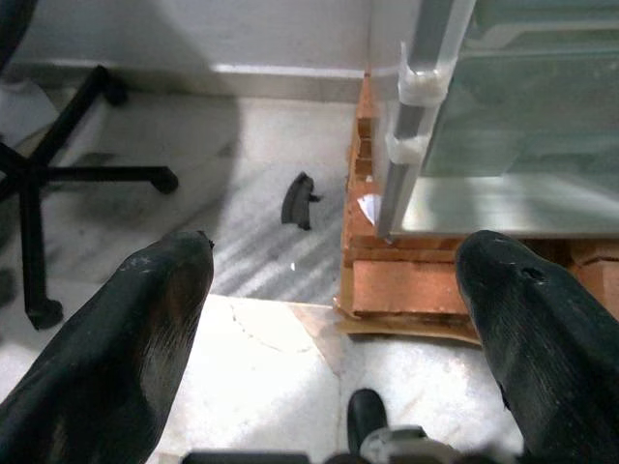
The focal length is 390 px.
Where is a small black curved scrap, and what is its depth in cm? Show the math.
Location: (298, 200)
Endpoints: (293, 223), (310, 176)
Size in pixels = sqrt((310 - 293)**2 + (223 - 176)**2) = 50 px
True size ~ 11.0 cm
Depth = focal length * true size / size in pixels = 390 * 11.0 / 50 = 85.8 cm
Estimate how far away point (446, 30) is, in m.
0.23
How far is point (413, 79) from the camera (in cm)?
26.2
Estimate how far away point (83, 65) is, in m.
0.91
